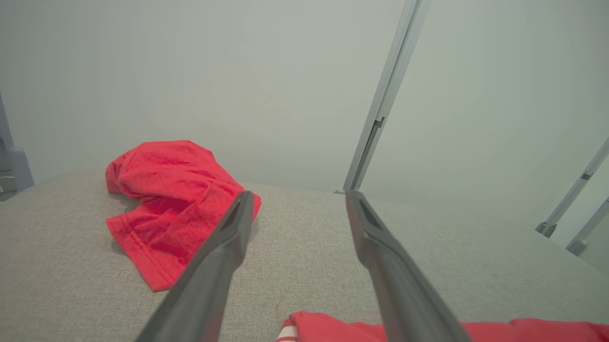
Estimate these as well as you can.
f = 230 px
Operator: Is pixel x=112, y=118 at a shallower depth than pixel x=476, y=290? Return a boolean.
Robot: false
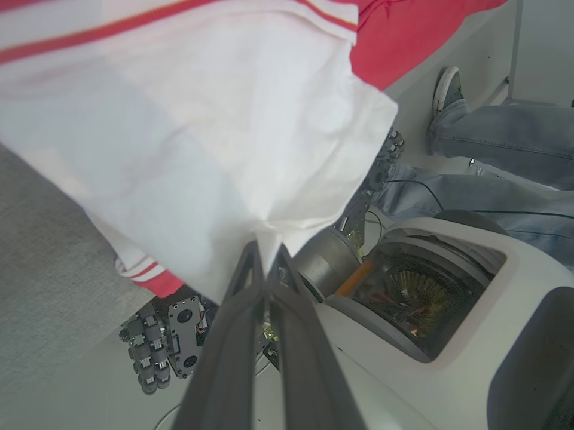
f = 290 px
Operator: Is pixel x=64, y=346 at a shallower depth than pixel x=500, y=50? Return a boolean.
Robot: true
